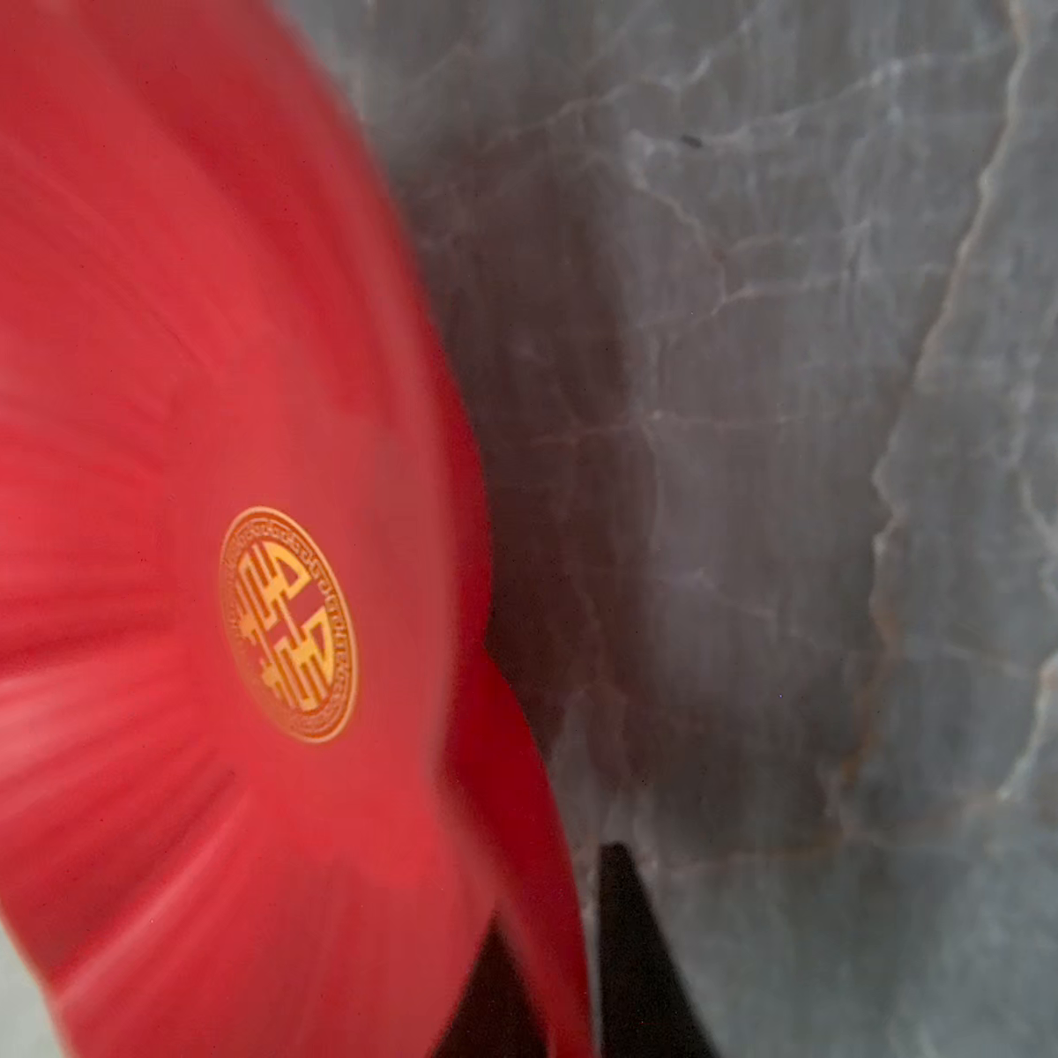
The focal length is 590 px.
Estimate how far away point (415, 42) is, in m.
0.10
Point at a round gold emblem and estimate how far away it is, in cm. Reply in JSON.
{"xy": [282, 600], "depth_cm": 15.0}
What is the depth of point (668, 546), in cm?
9.4
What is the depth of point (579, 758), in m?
0.11
